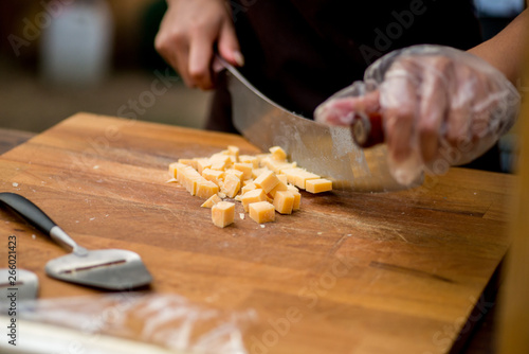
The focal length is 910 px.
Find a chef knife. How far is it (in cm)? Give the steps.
Pixel: (313, 140)
Edge pixels: (231, 95), (415, 184)
Size in pixels = sqrt((415 - 231)**2 + (184 - 95)**2) = 204 px
Actual size ~ 18.1 cm
Depth = focal length * actual size / size in pixels = 910 * 18.1 / 204 = 80.7 cm
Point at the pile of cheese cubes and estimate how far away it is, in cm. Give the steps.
Pixel: (245, 182)
Edge pixels: (169, 180), (330, 189)
Size in pixels = sqrt((330 - 169)**2 + (189 - 180)**2) = 161 px
Actual size ~ 13.9 cm
Depth = focal length * actual size / size in pixels = 910 * 13.9 / 161 = 78.6 cm
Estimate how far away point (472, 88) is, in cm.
62.9
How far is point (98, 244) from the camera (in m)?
0.685
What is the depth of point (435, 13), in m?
0.904
